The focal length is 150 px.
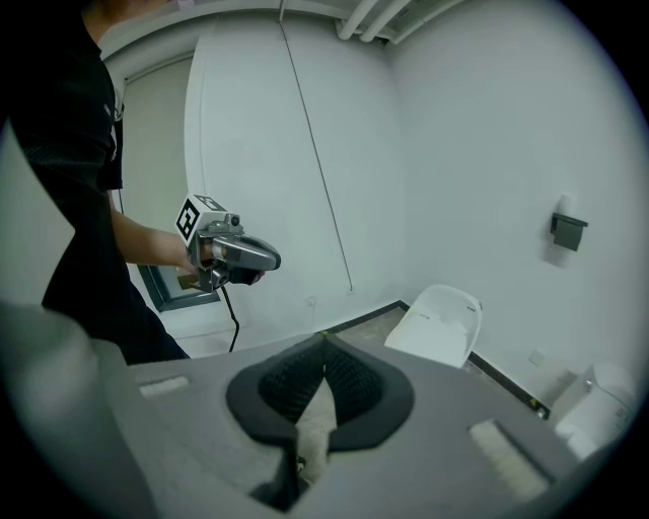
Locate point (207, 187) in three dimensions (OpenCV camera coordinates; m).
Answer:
(-0.708, -0.431, 0.729)

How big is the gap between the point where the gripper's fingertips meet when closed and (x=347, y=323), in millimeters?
1410

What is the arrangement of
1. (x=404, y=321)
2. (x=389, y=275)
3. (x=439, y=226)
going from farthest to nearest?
(x=389, y=275), (x=439, y=226), (x=404, y=321)

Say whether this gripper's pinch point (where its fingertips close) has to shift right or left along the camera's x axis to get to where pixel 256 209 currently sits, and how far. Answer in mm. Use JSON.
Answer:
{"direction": "left", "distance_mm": 422}

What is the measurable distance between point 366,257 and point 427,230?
0.559 metres

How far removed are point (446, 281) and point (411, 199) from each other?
74.8 centimetres

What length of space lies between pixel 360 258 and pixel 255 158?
103.8 cm

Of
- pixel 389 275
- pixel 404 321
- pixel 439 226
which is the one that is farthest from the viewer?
pixel 389 275

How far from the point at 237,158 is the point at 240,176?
0.383 ft

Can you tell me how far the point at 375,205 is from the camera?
3.726ft

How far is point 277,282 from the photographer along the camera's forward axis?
3.415ft

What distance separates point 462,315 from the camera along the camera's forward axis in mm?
665

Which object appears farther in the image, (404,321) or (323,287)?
(323,287)

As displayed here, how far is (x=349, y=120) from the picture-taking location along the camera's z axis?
2.846 ft

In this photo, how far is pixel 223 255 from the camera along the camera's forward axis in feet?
0.695

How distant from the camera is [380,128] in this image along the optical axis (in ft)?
3.134

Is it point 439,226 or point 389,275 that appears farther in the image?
point 389,275

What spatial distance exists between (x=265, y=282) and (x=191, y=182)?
0.802 m

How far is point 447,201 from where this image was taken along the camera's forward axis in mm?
882

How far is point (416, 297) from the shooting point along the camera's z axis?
1.346m

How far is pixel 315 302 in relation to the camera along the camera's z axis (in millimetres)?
1196

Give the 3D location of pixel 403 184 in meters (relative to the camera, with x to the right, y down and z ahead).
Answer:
(0.671, -0.644, 1.170)

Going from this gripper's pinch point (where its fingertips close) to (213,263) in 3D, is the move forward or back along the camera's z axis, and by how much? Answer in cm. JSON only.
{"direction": "forward", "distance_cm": 12.4}

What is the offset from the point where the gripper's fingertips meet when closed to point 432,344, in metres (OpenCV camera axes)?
(0.557, 0.387, 0.527)

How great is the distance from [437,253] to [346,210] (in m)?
0.805

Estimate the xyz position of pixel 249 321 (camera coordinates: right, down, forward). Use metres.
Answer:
(-0.581, 0.483, 1.053)

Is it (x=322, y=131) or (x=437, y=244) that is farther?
(x=437, y=244)
